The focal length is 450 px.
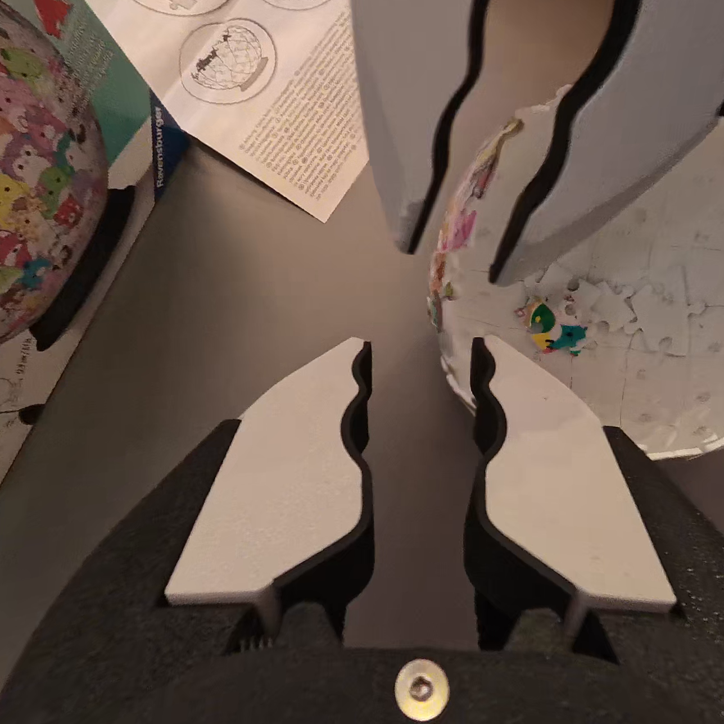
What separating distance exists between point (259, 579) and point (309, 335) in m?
0.169

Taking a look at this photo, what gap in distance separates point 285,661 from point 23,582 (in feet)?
0.767

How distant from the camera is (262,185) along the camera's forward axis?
0.793ft

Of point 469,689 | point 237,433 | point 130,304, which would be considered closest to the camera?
point 469,689

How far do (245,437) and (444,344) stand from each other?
0.072 metres

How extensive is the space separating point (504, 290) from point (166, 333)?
0.162 m

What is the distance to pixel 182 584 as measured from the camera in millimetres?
67

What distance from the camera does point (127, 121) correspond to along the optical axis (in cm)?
20.8

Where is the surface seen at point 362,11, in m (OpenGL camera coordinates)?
(0.001, 0.063, -0.084)

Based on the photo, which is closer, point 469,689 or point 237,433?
point 469,689

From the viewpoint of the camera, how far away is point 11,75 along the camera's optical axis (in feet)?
0.531

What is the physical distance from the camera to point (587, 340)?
195 millimetres

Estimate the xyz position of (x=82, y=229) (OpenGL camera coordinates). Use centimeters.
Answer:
(-11.5, 5.5, -21.2)

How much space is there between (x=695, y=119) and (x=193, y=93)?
24.2 cm

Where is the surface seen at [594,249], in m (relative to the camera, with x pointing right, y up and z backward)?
(0.103, 0.049, -0.187)

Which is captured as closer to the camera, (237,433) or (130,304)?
(237,433)

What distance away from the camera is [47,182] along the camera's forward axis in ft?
0.616

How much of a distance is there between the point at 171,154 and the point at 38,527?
0.608 ft

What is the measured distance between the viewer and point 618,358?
184 mm

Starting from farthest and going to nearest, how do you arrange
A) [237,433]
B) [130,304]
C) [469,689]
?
1. [130,304]
2. [237,433]
3. [469,689]

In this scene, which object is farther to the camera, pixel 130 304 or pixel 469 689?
pixel 130 304

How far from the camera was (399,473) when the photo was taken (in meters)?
0.216

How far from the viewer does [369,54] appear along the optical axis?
0.287 ft
